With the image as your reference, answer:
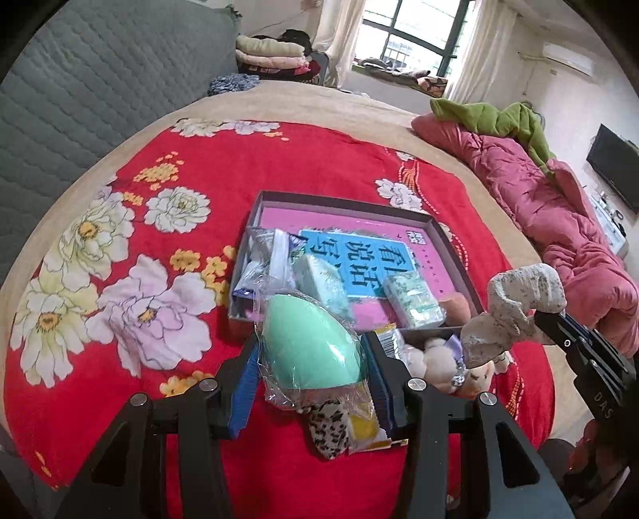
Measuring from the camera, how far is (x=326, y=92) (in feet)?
3.87

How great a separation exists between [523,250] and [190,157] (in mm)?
862

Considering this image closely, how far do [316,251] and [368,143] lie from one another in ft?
1.42

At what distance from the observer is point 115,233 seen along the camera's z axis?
0.834ft

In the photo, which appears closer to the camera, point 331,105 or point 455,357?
point 455,357

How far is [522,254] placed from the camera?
490 mm

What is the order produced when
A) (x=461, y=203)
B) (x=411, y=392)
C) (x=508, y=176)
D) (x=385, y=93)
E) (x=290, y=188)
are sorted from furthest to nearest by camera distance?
(x=385, y=93) → (x=508, y=176) → (x=461, y=203) → (x=290, y=188) → (x=411, y=392)

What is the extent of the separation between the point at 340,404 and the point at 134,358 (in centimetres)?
19.1

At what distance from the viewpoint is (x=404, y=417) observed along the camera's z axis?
0.06m

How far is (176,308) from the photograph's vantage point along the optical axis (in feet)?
0.75

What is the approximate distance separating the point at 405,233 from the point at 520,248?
1.441ft

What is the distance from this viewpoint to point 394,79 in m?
2.00

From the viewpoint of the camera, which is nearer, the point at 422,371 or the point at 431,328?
the point at 422,371

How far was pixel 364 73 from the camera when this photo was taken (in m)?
1.99

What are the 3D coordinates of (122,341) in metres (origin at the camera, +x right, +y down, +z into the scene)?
(-0.189, 0.067, 0.181)

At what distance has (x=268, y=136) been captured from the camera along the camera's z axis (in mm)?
515

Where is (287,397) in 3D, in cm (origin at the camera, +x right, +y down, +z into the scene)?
(-1.2, 5.4, 9.8)

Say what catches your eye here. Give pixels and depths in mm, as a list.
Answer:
- grey box [435, 230]: 386 mm
- yellow packet [366, 429]: 175 mm
- pink book [360, 256]: 333 mm
- bagged mint-green sponge egg [308, 347]: 98 mm
- red floral blanket [320, 168]: 468 mm
